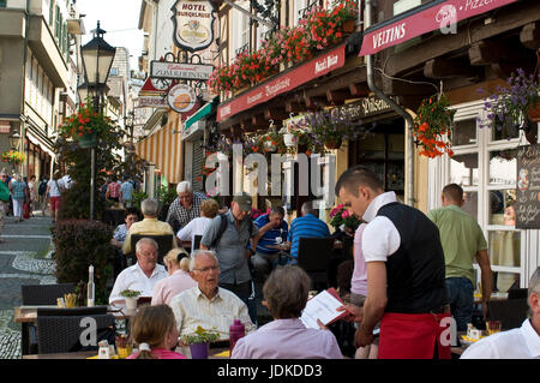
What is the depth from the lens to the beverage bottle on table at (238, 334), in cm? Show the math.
Opposite edges: (239, 319), (230, 353)
True size parallel to the image plane ~ 20.3 cm
Size in the image = sqrt((239 - 230)**2 + (353 - 319)**2) = 35 px
Focal length ~ 750 px
Depth = focal length * true size / size in the image = 750 * 20.3 / 35 = 435.0 cm
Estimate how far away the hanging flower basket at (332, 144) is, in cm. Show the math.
Opposite edges: (324, 142), (342, 142)
True size parallel to the image plane ~ 29.6 cm
Size in the image = 342 - 324 = 18 px
Depth = focal length * true size / size in the image = 750 * 29.6 / 18 = 1233.3 cm
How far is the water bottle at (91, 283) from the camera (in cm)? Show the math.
Opposite edges: (91, 264), (90, 307)
True size parallel to the image plane ~ 36.5 cm
Size in the image = sqrt((91 - 90)**2 + (307 - 264)**2) = 43 px
Depth = focal length * true size / size in the image = 750 * 36.5 / 43 = 636.6 cm
